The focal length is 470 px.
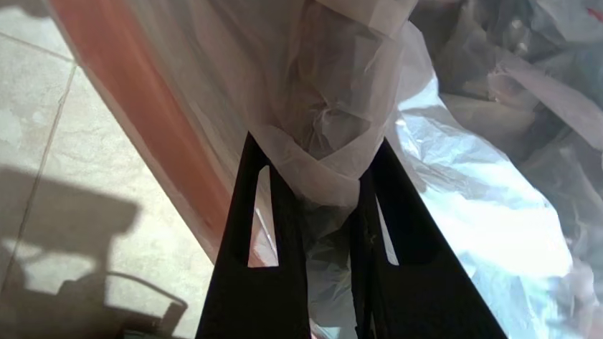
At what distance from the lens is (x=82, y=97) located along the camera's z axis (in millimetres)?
438

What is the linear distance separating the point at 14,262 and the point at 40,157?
14.4cm

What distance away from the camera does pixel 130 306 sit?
58.3cm

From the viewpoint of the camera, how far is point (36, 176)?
0.469 meters

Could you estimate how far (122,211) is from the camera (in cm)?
51.3

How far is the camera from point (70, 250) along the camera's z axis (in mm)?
524

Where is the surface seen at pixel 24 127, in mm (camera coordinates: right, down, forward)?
(-275, -41, 440)

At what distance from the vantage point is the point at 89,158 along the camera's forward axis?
0.471m

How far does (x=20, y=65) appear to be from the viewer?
1.343ft

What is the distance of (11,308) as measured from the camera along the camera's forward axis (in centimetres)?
54.5

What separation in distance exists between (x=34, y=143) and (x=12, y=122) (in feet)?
0.095

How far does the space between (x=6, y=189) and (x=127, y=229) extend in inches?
5.22

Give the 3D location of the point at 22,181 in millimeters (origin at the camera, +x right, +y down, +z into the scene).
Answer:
(-292, 13, 469)

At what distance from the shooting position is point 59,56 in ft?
1.358

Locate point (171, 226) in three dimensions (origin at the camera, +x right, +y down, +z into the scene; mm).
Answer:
(-152, 66, 538)
